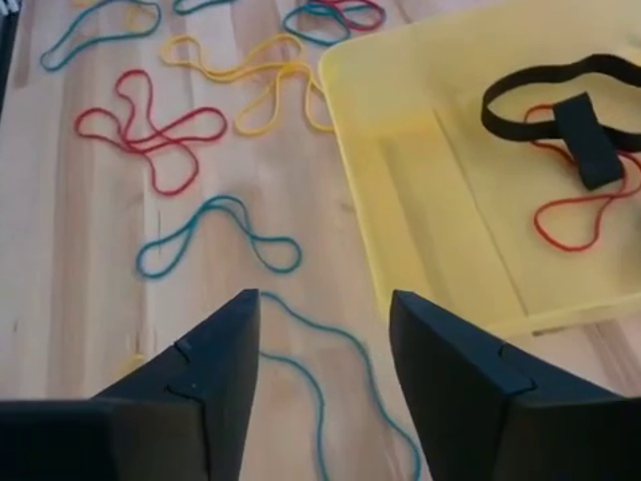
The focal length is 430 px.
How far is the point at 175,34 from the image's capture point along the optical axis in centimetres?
39.2

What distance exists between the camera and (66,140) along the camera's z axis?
0.355 meters

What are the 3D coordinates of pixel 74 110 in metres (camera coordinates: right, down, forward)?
(-0.219, -0.116, 0.370)

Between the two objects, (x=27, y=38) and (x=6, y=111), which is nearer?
(x=6, y=111)

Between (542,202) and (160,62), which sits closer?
(542,202)

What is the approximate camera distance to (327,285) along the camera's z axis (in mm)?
269

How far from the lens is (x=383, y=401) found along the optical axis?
0.775 feet

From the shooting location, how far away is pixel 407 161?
0.298 meters

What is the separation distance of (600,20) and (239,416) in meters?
0.327

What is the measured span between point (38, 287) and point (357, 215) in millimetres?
231

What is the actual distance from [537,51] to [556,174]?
8.5cm

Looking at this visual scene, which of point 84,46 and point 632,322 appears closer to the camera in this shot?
point 632,322

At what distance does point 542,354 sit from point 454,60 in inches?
7.35

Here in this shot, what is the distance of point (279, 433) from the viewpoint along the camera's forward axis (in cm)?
23.6

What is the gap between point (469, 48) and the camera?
0.922ft

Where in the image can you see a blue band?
(187, 233)

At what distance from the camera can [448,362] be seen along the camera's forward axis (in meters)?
0.078

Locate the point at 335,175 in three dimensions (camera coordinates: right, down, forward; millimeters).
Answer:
(10, -45, 302)
